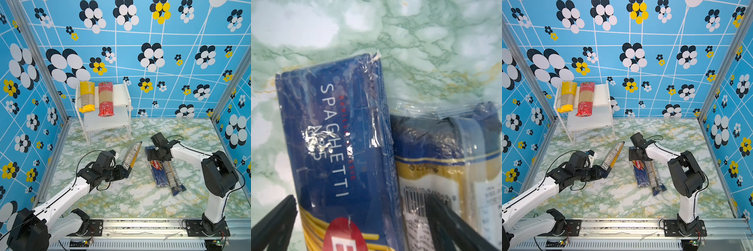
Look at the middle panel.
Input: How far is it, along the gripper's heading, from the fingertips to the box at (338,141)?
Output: 0.015 metres
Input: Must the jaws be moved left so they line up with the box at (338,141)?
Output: Yes
